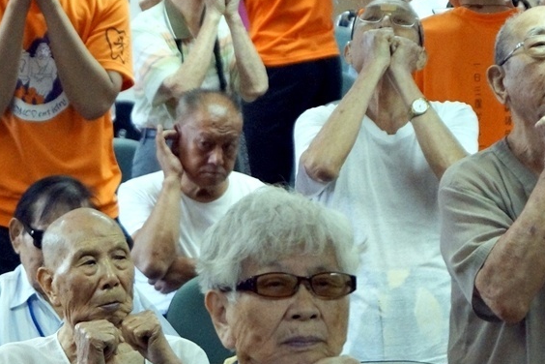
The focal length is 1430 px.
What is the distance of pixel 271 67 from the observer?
194 inches

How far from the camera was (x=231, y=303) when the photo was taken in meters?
1.75

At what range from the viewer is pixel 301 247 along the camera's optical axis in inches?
68.4

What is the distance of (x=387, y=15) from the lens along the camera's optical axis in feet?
9.87

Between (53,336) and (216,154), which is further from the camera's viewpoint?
(216,154)

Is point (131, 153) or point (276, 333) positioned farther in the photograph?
point (131, 153)

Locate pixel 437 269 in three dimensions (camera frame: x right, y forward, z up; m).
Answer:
(0.32, 2.85, -0.17)

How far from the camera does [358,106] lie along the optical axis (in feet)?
9.31

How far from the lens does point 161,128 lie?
11.8ft

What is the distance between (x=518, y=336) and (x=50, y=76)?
1306 millimetres

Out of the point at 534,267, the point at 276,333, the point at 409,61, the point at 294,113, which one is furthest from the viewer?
the point at 294,113

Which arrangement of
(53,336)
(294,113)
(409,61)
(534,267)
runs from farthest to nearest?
1. (294,113)
2. (409,61)
3. (53,336)
4. (534,267)

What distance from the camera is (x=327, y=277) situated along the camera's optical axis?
173 cm

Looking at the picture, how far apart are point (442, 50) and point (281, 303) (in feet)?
5.20

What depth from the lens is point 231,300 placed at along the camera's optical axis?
175cm

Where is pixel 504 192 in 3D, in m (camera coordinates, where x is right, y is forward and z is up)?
(0.36, 2.24, -0.02)

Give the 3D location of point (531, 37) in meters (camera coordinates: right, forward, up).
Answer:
(0.40, 2.27, 0.22)

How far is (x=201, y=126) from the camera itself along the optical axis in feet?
11.1

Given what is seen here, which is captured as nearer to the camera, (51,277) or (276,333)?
(276,333)

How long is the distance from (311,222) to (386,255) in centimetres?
109

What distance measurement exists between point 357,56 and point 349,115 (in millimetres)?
219

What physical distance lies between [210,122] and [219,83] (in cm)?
69

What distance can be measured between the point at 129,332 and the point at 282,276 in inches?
27.3
